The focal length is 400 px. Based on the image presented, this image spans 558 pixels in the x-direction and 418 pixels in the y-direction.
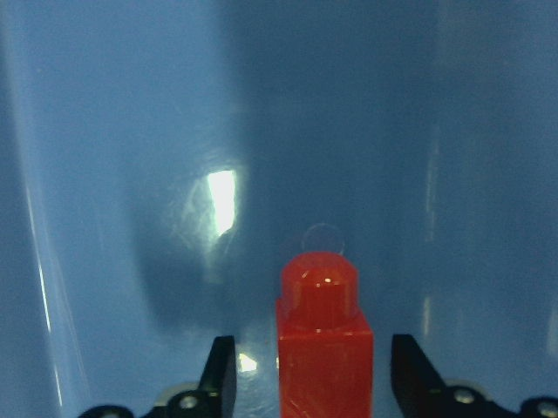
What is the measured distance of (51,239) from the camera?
149 millimetres

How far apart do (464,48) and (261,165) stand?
0.083m

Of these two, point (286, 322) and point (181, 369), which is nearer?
point (286, 322)

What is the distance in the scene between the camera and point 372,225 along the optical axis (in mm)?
154

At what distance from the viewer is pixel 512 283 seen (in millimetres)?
161

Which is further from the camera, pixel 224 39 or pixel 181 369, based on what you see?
pixel 181 369

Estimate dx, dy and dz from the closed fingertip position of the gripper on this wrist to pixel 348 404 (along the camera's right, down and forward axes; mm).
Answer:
(10, 8, -24)

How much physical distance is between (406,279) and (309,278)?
46 mm

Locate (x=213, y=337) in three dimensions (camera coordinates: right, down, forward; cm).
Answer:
(-2.7, 5.0, 16.0)

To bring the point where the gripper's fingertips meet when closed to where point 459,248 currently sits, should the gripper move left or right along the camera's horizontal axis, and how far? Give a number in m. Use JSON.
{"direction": "right", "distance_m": 0.057}

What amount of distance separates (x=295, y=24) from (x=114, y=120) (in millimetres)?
71

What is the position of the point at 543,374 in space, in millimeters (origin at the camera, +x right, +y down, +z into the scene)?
(111, 69, 170)

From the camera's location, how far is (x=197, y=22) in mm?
136

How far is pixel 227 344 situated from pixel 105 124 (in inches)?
3.53

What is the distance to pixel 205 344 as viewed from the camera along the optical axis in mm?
161

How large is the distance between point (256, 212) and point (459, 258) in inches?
3.20

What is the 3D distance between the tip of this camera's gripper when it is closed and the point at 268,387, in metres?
0.024

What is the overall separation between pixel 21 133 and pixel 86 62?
34 mm

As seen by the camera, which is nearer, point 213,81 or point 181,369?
point 213,81

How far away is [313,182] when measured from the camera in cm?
15.0

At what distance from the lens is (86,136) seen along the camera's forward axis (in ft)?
0.469

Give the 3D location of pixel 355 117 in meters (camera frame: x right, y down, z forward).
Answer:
(0.027, -0.034, 0.146)

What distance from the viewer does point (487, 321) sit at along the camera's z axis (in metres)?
0.164

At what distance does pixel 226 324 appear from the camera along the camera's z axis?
159 mm
